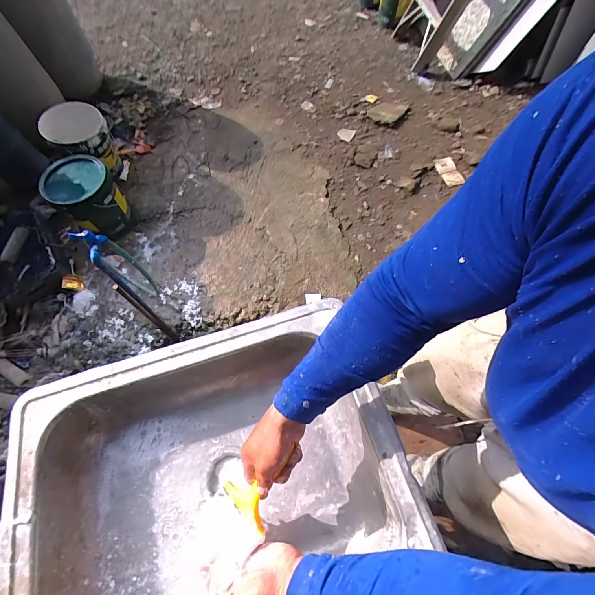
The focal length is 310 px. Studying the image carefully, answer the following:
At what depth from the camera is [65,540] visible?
516 millimetres

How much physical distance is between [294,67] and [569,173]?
7.777ft

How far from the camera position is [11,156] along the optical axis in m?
1.59

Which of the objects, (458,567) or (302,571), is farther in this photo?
(302,571)

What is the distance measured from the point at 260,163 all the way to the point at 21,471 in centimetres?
172.9

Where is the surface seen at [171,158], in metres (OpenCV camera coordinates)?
(-0.703, -0.776, 1.757)

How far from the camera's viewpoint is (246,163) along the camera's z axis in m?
1.85

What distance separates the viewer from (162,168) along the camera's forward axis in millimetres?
1726

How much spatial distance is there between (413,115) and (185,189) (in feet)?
5.45

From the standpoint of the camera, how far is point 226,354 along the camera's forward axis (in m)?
0.59

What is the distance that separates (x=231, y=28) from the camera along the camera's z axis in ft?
5.92

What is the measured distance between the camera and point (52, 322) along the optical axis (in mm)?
1529

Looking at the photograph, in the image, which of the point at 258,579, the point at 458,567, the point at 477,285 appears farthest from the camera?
the point at 258,579

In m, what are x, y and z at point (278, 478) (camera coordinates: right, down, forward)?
(-0.028, 0.270, 0.467)

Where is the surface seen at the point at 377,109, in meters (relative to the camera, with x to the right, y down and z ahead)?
(0.562, -1.318, 2.202)

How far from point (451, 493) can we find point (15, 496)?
0.87 meters

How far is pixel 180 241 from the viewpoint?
1658 millimetres

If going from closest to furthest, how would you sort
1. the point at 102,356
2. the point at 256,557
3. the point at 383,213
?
the point at 256,557, the point at 102,356, the point at 383,213

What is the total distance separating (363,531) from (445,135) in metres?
2.30

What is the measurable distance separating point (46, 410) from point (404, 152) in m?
2.15

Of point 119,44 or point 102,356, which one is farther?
point 119,44

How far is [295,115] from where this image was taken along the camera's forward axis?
2063 millimetres

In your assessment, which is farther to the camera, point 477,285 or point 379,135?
point 379,135
